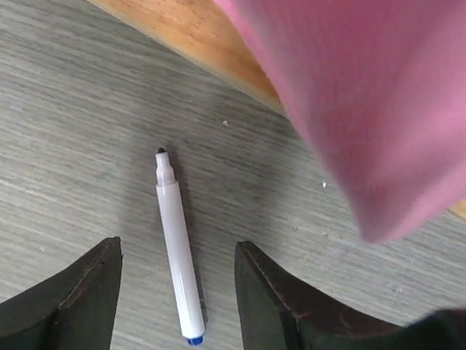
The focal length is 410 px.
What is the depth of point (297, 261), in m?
0.17
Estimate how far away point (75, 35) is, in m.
0.15
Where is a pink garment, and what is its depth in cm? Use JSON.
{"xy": [386, 47], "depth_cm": 9.0}
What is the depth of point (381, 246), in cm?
16.1
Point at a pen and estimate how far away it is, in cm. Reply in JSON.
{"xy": [182, 271], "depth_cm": 16.9}
